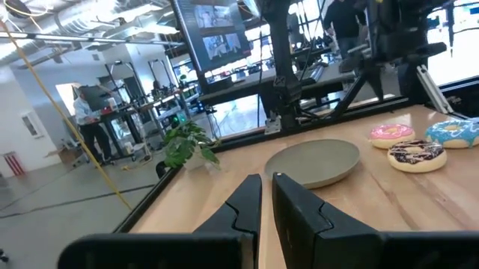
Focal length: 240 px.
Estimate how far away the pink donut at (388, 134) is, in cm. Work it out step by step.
Actual span ~ 8.1 cm
Opposite edges: (371, 141), (410, 127)
Apparent span = sqrt((410 - 371)**2 + (141 - 127)**2) = 41 px
Depth = focal length * actual span / apparent span = 240 * 8.1 / 41 = 47.4 cm
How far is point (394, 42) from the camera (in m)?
0.425
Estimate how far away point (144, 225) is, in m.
0.507
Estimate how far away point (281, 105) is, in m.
0.745
